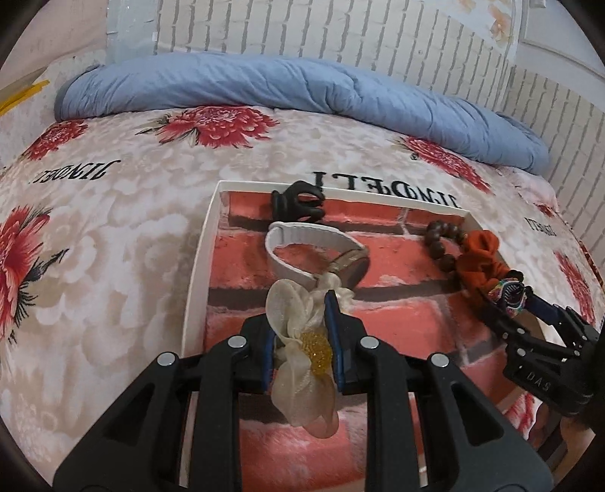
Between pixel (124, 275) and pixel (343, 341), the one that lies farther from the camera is pixel (124, 275).
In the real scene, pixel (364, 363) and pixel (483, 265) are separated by 19 cm, point to point.
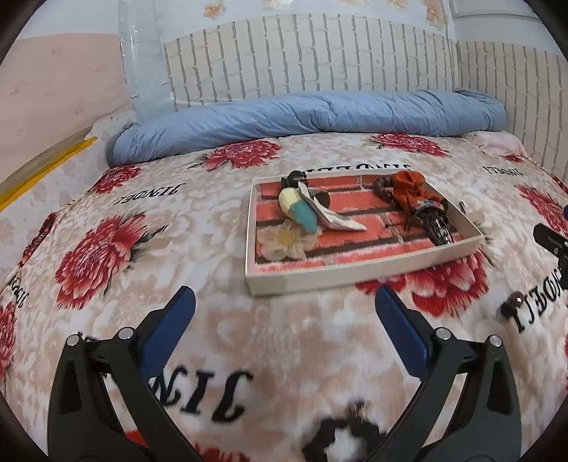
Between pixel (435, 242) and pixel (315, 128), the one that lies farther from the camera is pixel (315, 128).
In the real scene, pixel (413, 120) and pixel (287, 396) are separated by 94 cm, point to point.
